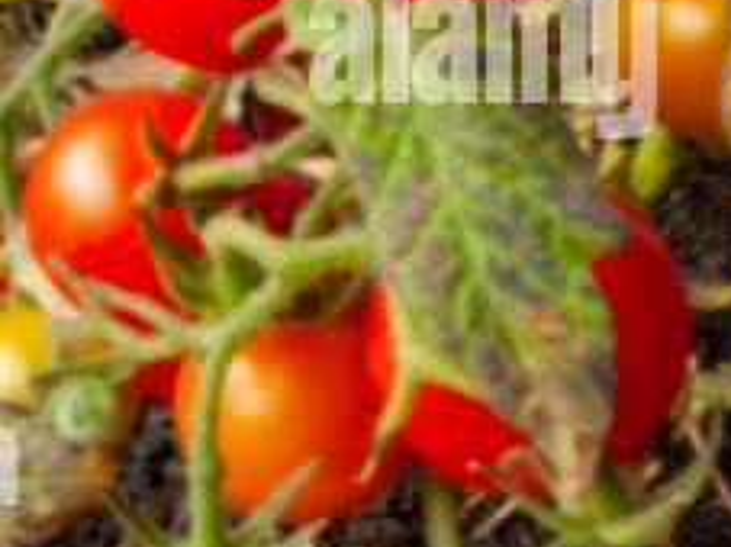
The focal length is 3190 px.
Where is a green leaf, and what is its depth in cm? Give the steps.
Pixel: (487, 262)
Opposite edges: (294, 4), (590, 474)
Apparent span = √((590 − 294)² + (474 − 4)²) = 555 px
Actual span ≈ 8.4 cm
Distance from the camera = focal length × actual span / apparent span = 3190 × 8.4 / 555 = 48.3 cm
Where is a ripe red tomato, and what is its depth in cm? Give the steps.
Pixel: (636, 368)
Opposite edges: (407, 442), (687, 310)
Apparent span = √((687 − 407)² + (442 − 310)²) = 310 px
Actual span ≈ 5.6 cm
Distance from the camera = focal length × actual span / apparent span = 3190 × 5.6 / 310 = 57.6 cm
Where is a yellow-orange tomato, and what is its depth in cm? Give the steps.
Pixel: (294, 419)
Opposite edges: (239, 352), (365, 503)
Apparent span = √((365 − 239)² + (503 − 352)²) = 197 px
Actual span ≈ 3.6 cm
Distance from the camera = focal length × actual span / apparent span = 3190 × 3.6 / 197 = 58.3 cm
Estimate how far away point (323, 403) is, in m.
0.582
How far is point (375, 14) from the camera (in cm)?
49.2
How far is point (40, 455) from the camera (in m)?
0.659
